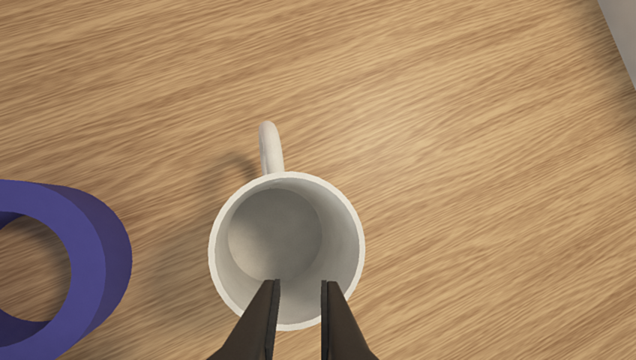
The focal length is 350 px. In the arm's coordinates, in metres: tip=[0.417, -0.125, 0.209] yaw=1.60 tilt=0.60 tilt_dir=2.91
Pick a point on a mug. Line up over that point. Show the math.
Mug: at (285, 239)
Spot straight below the gripper: (271, 240)
Error right in the picture ~ 0.010 m
Error up in the picture ~ 0.001 m
Picture right, in the arm's axes = (cos(yaw), sin(yaw)) = (cos(1.60), sin(1.60)) = (-0.029, 1.000)
Picture up, in the arm's axes = (-sin(yaw), cos(yaw)) = (-1.000, -0.029)
Move = error right * picture right + error up * picture up = 0.010 * (-0.029, 1.000) + 0.001 * (-1.000, -0.029) = (-0.001, 0.010) m
New position = tip + move = (0.417, -0.125) + (-0.001, 0.010) = (0.416, -0.115) m
Length of the move = sqrt((-0.001)**2 + 0.010**2) = 0.010 m
Lined up to begin with (within 0.02 m)? 0.010 < 0.02, so yes
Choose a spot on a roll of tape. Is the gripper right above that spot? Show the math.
Roll of tape: at (90, 259)
Spot straight below the gripper: (271, 240)
Error right in the picture ~ -0.109 m
Error up in the picture ~ -0.009 m
Picture right, in the arm's axes = (cos(yaw), sin(yaw)) = (cos(1.60), sin(1.60)) = (-0.029, 1.000)
Picture up, in the arm's axes = (-sin(yaw), cos(yaw)) = (-1.000, -0.029)
Move = error right * picture right + error up * picture up = -0.109 * (-0.029, 1.000) + (-0.009) * (-1.000, -0.029) = (0.012, -0.109) m
New position = tip + move = (0.417, -0.125) + (0.012, -0.109) = (0.429, -0.234) m
Length of the move = sqrt(0.012**2 + (-0.109)**2) = 0.110 m
Lined up (within 0.02 m)? 0.110 >= 0.02, so no
